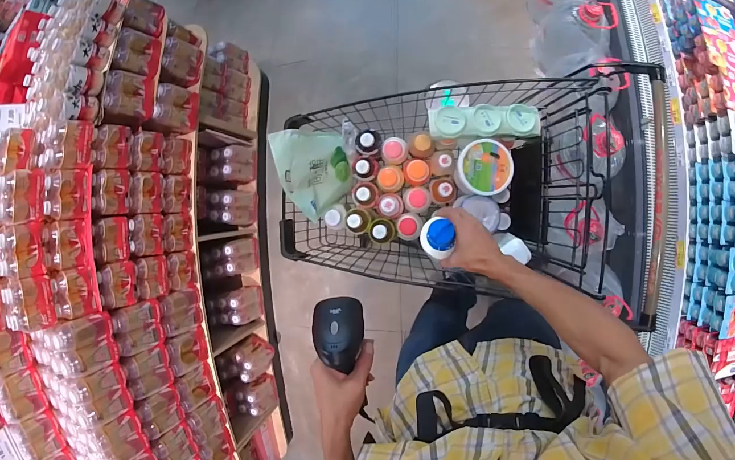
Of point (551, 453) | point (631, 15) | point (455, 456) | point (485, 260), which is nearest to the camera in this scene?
point (551, 453)

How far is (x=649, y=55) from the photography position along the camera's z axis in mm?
778

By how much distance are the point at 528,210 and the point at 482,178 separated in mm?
138

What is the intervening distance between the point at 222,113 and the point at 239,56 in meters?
0.293

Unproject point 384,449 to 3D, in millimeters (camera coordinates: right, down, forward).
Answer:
(13, 262, 361)

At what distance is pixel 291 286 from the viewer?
1.480 m

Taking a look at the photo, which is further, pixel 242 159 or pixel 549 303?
pixel 242 159

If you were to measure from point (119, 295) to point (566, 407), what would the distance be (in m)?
0.969

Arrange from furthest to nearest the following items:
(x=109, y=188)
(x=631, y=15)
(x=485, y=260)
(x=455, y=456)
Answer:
(x=631, y=15), (x=109, y=188), (x=485, y=260), (x=455, y=456)

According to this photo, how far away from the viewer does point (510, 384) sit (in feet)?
1.307

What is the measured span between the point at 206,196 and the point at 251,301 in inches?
17.81

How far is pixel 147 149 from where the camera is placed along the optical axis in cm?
82.5

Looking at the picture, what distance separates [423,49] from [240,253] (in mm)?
1105

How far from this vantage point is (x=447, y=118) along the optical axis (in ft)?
2.207

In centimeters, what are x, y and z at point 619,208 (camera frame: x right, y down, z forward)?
(85.1, -9.1, 96.7)

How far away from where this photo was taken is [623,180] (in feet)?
3.101

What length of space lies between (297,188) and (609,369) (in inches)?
26.25

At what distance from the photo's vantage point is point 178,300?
935mm

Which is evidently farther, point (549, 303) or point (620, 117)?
point (620, 117)

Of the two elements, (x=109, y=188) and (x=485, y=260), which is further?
(x=109, y=188)

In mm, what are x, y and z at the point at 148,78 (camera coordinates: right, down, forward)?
(-639, -437, 787)

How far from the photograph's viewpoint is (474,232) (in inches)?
21.31

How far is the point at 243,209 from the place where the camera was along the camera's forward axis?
1339 mm
